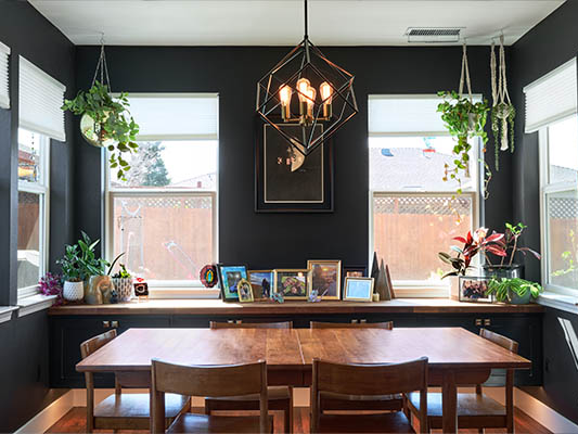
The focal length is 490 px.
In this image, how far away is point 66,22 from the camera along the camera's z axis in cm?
386

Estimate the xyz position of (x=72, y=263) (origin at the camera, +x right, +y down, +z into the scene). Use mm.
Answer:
(-1719, 365, 3926)

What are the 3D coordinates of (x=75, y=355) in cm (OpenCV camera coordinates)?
(-164, 106, 380)

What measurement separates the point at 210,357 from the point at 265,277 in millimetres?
1909

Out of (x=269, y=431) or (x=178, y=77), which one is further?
(x=178, y=77)

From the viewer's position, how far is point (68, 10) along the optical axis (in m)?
3.65

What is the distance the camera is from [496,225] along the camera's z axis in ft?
14.1

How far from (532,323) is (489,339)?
128cm

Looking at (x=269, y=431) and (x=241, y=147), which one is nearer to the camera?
(x=269, y=431)

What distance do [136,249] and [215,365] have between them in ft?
8.45

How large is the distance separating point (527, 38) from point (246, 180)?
103 inches

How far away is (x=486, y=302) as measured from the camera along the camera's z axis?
157 inches

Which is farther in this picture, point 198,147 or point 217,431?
point 198,147

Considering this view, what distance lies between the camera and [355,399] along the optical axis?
2.66 meters

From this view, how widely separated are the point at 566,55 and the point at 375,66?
1495mm

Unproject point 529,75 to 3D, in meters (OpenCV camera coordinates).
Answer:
(1.97, -1.16, 4.04)

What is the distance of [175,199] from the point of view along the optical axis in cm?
443

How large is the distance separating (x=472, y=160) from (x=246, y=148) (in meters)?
2.04

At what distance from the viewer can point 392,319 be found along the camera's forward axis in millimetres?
3900

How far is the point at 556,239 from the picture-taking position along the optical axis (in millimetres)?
3889

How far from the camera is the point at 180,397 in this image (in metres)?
2.64
